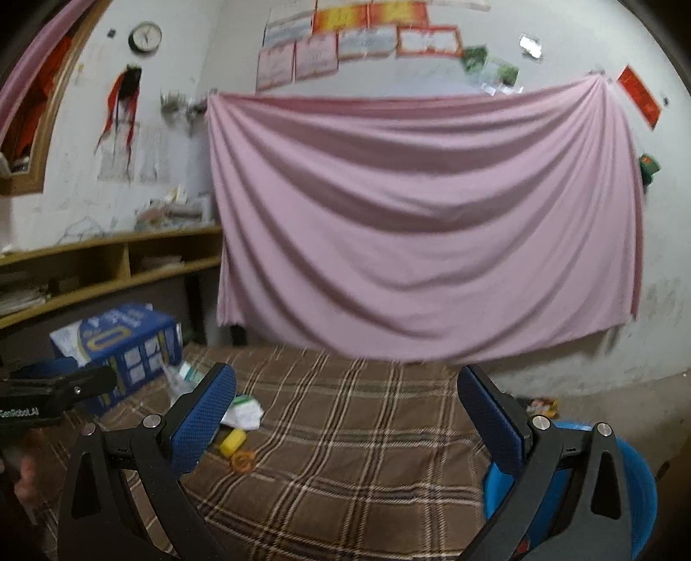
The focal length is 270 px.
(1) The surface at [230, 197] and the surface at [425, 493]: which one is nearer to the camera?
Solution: The surface at [425, 493].
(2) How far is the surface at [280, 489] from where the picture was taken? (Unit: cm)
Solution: 16.0 cm.
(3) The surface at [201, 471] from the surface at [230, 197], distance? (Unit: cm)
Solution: 97.2 cm.
